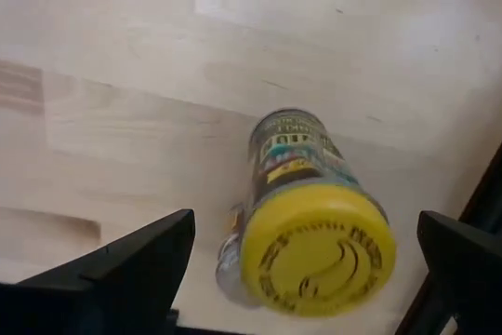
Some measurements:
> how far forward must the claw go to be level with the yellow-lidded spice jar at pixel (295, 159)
Approximately 0.7 cm
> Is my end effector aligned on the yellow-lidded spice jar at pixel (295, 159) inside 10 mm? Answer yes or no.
No
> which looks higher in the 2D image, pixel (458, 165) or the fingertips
Pixel (458, 165)
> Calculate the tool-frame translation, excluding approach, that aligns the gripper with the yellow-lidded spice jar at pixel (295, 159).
Left 0.4 cm, then up 2.0 cm
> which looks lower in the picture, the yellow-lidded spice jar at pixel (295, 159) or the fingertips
The fingertips
